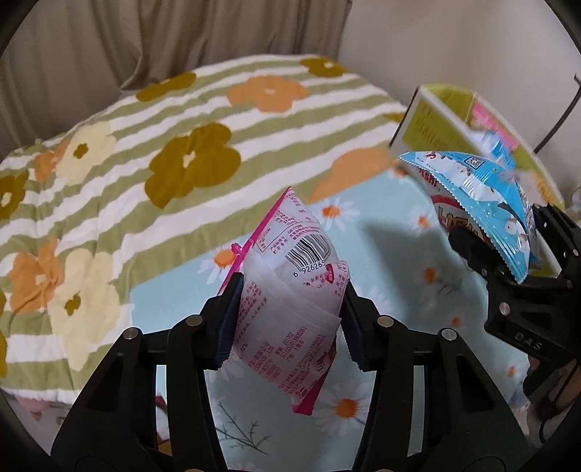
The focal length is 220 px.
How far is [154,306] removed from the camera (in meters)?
0.181

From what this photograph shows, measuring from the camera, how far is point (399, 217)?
26.2cm

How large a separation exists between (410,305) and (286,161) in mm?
430

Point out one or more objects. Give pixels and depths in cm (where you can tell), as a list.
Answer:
- blue snack packet (483, 196)
- pink snack packet (291, 309): 8.5 cm
- yellow-green box (432, 127): 22.6 cm
- light blue daisy cloth (381, 232): 24.7 cm

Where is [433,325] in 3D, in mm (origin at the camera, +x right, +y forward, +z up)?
(158, 192, -113)

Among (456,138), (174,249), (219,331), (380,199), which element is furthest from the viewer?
(174,249)

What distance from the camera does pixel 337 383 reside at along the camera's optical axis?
161 millimetres

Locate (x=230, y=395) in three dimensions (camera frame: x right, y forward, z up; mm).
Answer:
(-52, 147, -151)

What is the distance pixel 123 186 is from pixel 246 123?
39.1cm

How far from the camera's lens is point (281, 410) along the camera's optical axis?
14.3 centimetres

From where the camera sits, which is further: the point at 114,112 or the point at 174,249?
the point at 114,112

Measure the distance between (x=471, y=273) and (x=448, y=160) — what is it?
0.674ft

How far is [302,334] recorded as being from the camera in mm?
83

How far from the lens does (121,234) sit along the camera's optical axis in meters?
0.381

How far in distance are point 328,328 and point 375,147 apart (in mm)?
572

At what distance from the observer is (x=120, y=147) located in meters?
0.524

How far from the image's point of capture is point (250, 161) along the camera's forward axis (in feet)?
1.735

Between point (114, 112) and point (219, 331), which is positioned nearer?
point (219, 331)
